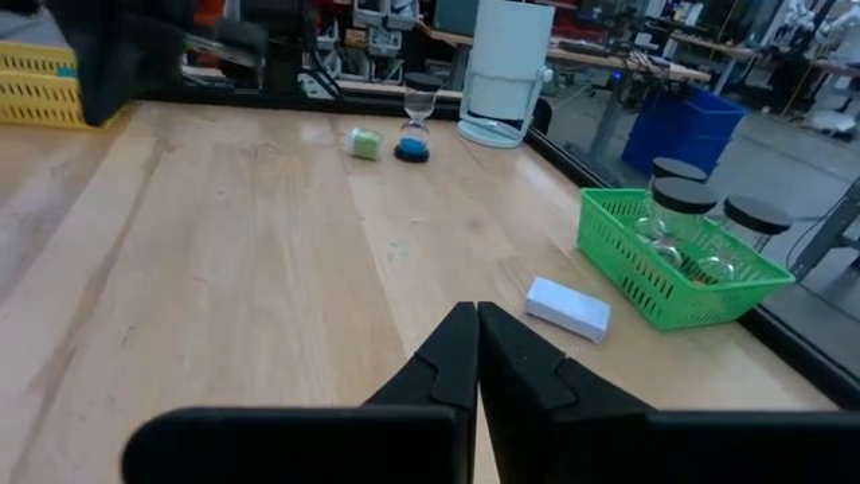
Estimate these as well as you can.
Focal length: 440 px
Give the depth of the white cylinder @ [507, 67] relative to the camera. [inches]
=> Depth: 23.2in.
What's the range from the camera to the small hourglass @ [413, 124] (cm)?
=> Close to 54.2cm.
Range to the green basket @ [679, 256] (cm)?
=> Maybe 36.1cm.
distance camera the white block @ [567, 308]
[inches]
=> It's 12.9in away.
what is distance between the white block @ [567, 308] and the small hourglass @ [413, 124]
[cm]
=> I'd say 31.7cm.
